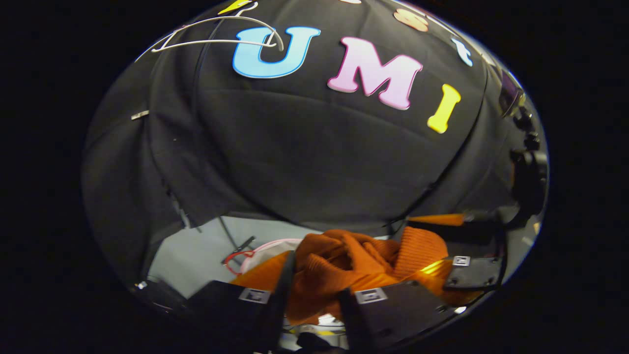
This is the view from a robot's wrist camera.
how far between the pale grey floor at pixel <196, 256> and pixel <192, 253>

approx 3.7 cm

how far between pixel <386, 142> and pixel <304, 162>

approx 38.9 cm

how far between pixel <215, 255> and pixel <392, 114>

approx 132.4 cm

